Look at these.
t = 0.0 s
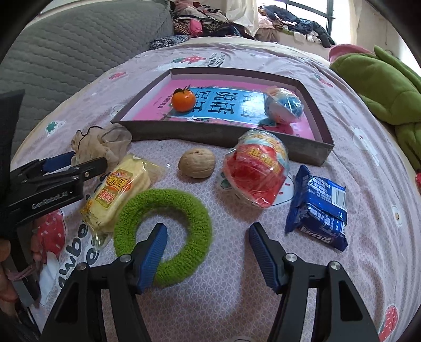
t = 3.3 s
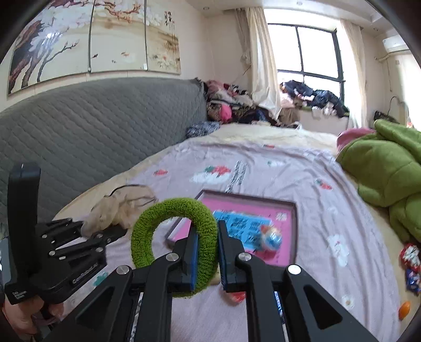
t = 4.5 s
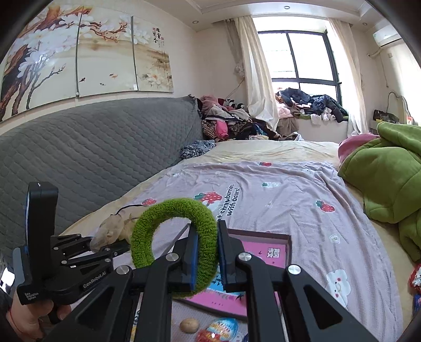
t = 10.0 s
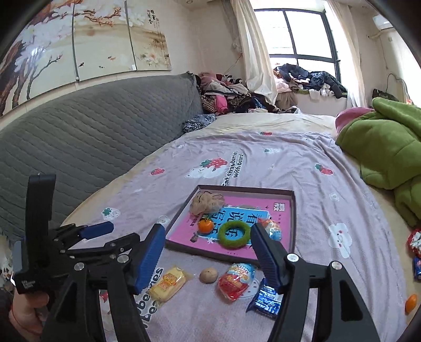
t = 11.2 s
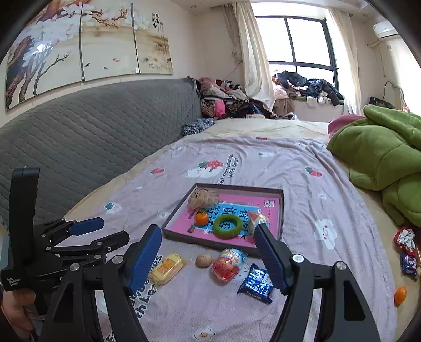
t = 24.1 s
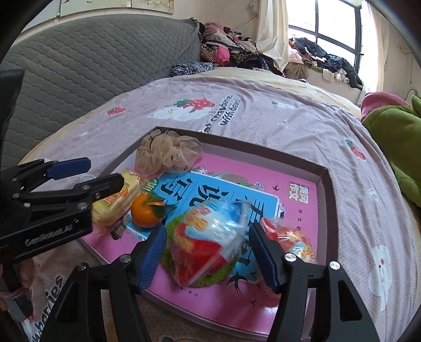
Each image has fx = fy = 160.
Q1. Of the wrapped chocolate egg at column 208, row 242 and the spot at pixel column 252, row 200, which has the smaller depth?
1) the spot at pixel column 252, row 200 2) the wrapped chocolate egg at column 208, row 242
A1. 2)

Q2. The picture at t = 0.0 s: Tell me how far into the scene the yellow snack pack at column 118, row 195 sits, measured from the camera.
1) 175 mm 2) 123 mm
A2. 2)

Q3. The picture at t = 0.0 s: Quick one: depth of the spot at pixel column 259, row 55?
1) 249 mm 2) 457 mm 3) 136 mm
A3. 2)

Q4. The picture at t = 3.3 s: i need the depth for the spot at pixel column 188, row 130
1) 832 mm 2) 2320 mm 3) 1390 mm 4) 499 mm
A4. 3)

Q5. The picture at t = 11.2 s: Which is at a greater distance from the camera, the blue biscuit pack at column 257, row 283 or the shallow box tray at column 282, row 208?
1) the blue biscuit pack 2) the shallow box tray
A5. 2)

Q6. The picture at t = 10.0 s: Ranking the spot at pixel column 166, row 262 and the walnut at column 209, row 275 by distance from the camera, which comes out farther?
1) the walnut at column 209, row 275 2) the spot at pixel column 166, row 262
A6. 2)

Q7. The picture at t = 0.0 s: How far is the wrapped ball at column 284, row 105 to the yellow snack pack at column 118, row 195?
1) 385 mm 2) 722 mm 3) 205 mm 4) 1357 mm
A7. 3)

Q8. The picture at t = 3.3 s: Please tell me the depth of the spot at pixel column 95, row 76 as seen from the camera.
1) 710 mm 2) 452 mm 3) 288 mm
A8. 1)

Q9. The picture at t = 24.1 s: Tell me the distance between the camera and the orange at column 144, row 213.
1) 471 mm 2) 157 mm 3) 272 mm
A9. 2)

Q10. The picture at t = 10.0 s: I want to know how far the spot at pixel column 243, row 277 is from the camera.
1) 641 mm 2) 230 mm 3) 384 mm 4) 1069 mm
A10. 2)

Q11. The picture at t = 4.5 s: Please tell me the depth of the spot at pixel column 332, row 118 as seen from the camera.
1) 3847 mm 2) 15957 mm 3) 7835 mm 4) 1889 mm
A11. 4)

